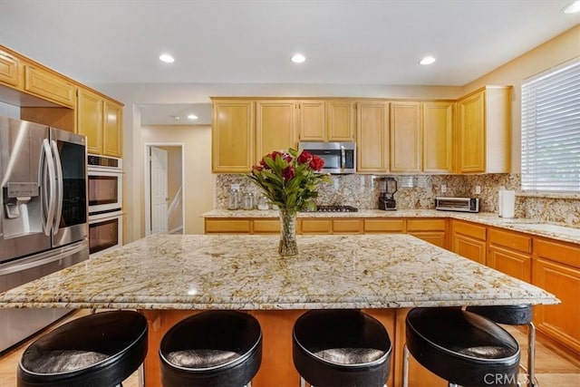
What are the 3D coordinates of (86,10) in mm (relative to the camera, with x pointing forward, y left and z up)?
(2180, 1622, 1460)

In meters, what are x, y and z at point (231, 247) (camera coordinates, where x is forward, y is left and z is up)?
(1.72, 0.37, -0.34)

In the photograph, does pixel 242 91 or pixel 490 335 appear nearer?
pixel 490 335

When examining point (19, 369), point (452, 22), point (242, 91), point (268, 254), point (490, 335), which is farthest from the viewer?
point (242, 91)

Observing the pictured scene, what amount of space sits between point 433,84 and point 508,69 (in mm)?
879

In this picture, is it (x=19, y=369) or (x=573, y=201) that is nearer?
(x=19, y=369)

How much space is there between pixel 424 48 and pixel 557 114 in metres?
1.42

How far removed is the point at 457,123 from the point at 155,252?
392cm

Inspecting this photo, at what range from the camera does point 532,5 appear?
6.96ft

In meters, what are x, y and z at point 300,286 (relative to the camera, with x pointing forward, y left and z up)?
(1.05, -0.04, -0.36)

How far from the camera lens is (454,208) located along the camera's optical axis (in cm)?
363

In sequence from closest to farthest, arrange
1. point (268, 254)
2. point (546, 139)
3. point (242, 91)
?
point (268, 254) < point (546, 139) < point (242, 91)

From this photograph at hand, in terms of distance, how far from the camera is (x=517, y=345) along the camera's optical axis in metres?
1.01

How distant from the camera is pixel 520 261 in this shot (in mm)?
2430

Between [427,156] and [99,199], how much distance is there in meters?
4.10

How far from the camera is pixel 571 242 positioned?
2.00 m

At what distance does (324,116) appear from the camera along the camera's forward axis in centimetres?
367

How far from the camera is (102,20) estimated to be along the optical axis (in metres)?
2.32

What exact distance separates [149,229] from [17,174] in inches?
152

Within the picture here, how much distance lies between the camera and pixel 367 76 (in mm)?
3578

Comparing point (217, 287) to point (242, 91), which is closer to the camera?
point (217, 287)

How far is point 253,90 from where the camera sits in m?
3.84

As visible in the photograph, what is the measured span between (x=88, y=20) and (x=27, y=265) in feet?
6.79
